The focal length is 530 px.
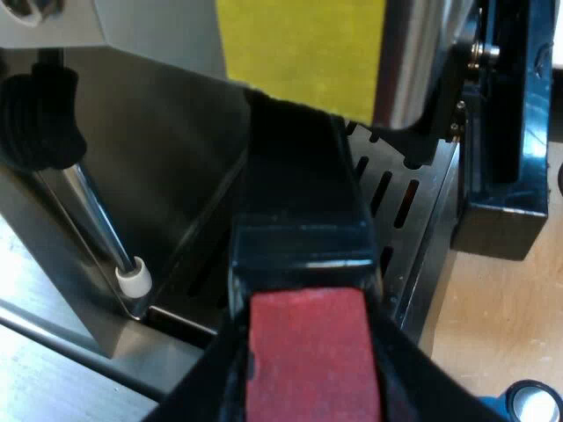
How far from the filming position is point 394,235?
27.8 cm

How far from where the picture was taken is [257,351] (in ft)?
0.27

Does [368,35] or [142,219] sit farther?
[142,219]

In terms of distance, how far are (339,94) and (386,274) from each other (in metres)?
0.19

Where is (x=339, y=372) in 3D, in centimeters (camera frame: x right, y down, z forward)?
(0.8, 2.2, 7.8)

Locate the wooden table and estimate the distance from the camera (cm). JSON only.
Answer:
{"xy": [493, 308], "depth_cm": 31.5}

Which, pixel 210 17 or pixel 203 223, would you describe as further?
pixel 203 223

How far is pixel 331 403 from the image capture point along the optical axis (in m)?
0.07

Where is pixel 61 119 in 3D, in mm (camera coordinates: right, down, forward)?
(-65, -30, 153)

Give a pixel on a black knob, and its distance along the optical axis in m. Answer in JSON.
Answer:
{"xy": [40, 119], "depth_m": 0.148}

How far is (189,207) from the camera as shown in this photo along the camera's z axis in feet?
0.88

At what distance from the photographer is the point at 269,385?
3.09 inches

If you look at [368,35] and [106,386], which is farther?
[106,386]

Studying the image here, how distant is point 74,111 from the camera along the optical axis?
0.519ft

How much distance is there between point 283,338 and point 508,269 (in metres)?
0.28

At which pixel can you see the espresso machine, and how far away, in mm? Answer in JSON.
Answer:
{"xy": [167, 158], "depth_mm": 236}

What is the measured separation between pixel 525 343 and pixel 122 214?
229 millimetres

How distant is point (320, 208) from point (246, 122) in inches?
8.71

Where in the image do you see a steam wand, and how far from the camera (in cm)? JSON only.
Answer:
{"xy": [97, 215], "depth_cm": 18.8}

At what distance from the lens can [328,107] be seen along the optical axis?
81 mm

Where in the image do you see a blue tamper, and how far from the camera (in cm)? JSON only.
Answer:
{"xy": [528, 403], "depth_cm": 21.2}

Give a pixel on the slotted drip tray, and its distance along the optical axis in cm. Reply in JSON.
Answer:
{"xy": [391, 198], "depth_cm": 29.3}

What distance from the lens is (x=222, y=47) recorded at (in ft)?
0.27
